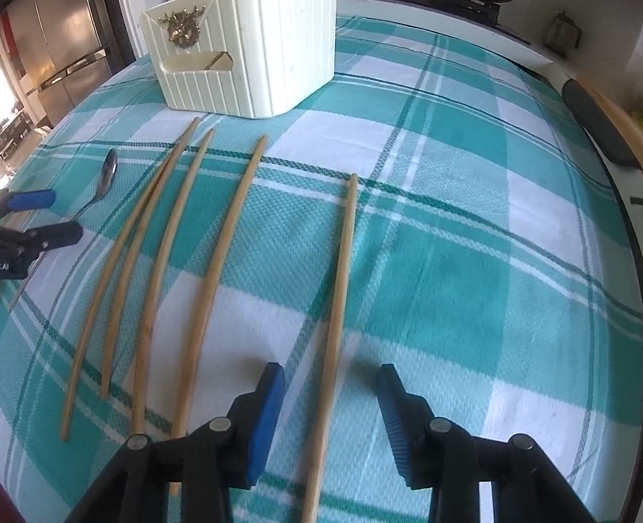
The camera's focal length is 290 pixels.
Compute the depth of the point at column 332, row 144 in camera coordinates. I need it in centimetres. 20.0 centimetres
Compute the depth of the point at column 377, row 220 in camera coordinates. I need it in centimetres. 16.3 centimetres
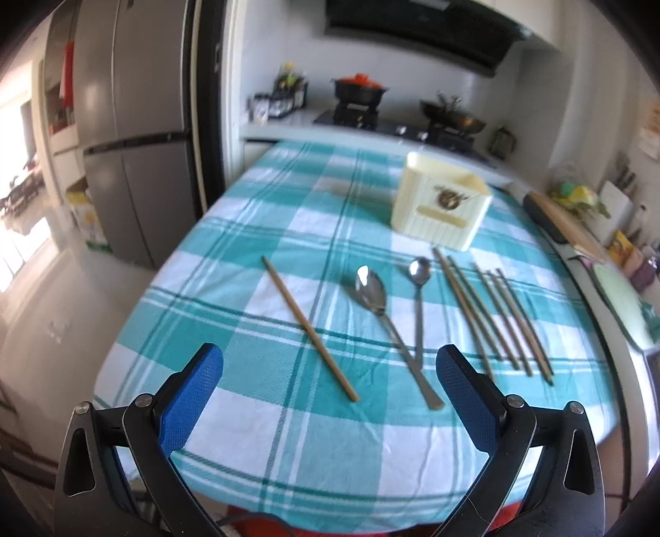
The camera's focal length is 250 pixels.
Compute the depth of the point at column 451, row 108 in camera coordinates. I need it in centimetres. 79.6 centimetres
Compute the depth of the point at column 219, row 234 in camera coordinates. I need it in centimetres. 39.2 centimetres
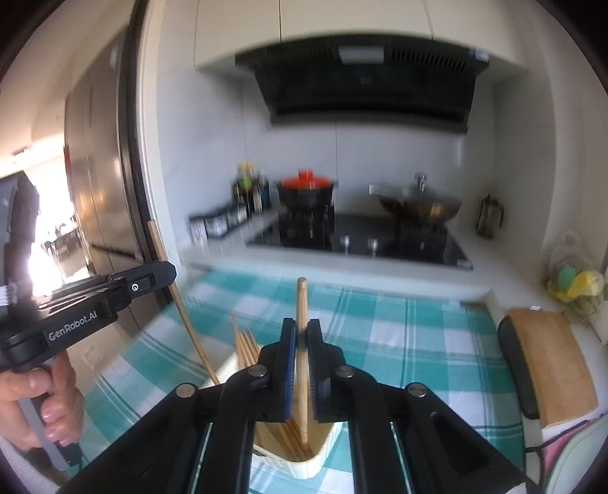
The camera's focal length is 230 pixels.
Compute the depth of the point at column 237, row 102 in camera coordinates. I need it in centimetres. 94.8 centimetres
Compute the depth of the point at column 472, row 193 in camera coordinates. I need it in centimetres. 84.3 centimetres
